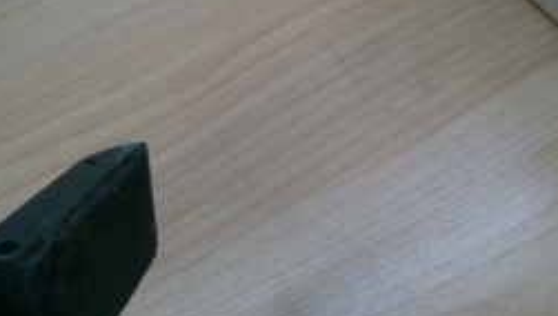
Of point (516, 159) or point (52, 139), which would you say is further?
point (52, 139)

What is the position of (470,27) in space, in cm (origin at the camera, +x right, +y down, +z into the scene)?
(7.4, -5.0, 17.9)

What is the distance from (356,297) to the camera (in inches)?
5.73

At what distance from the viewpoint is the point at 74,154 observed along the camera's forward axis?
0.634 ft

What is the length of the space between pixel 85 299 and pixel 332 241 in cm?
9.2

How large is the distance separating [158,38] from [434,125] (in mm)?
124

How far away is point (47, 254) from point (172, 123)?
12.7cm

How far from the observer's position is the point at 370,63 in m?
0.182

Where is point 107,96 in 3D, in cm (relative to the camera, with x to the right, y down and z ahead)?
(-7.0, -2.5, 20.4)

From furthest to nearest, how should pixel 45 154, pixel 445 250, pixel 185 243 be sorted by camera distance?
pixel 45 154
pixel 185 243
pixel 445 250

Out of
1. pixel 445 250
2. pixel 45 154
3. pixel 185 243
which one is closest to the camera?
pixel 445 250

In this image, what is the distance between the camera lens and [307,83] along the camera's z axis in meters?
0.185

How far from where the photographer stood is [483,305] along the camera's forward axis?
0.445 ft

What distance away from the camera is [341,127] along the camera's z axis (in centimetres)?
17.3

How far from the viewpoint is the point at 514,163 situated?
15.2 centimetres

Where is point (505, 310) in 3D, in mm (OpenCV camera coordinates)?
(64, 43, 134)

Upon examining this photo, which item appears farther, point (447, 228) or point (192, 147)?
point (192, 147)

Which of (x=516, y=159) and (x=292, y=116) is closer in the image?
(x=516, y=159)

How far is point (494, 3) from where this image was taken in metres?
0.182

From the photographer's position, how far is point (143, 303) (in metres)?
0.160

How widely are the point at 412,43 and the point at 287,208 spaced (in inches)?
3.16

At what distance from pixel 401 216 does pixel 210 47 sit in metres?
0.107
